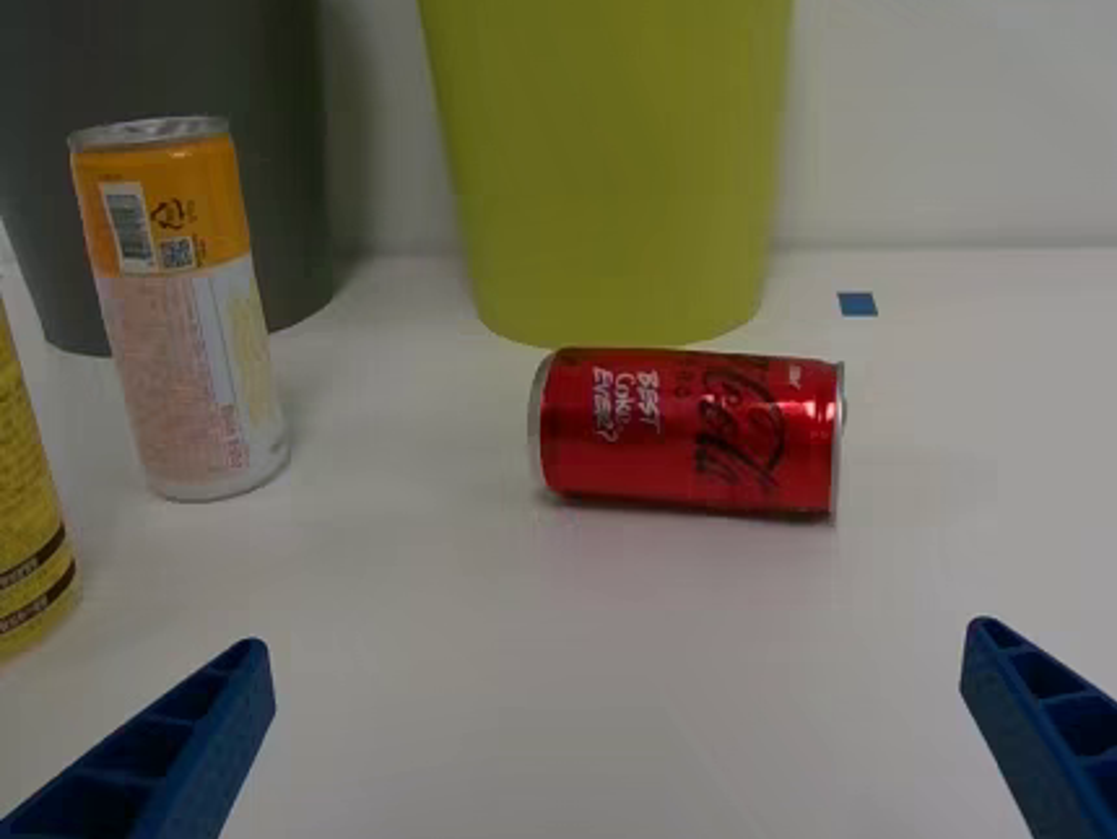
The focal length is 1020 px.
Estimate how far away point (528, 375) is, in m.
0.484
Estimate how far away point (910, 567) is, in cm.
32.5
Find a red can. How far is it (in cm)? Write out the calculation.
Position in the image: (687, 432)
Endpoints: (539, 422), (837, 442)
Apparent span = √((837 − 539)² + (442 − 422)²) = 299 px
Real span ≈ 10.0 cm
Depth = focal length × real span ÷ apparent span = 1020 × 10.0 ÷ 299 = 34.1 cm
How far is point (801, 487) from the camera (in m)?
0.334
